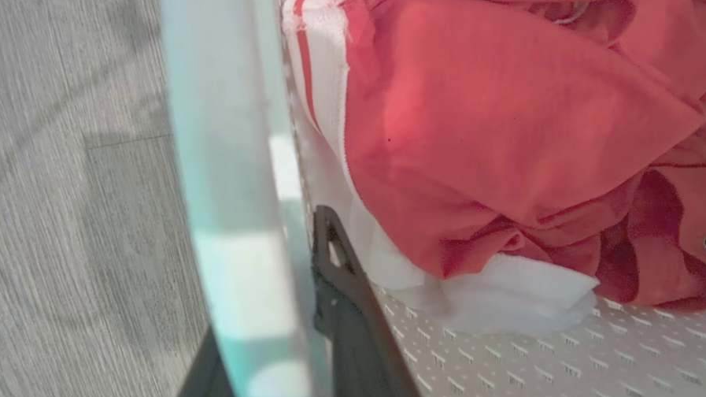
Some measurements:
Input: Which has the larger distance to the camera, point <430, 243> or point <98, 96>?
Output: point <98, 96>
Input: Is point <582, 207> nearer the camera than point <171, 210>, or is it the reverse?
Output: point <582, 207>
Input: Roughly how far is point <375, 124> from point <445, 114> in the actual scene (centimetres)? Leave out the unit.
Output: 2.9
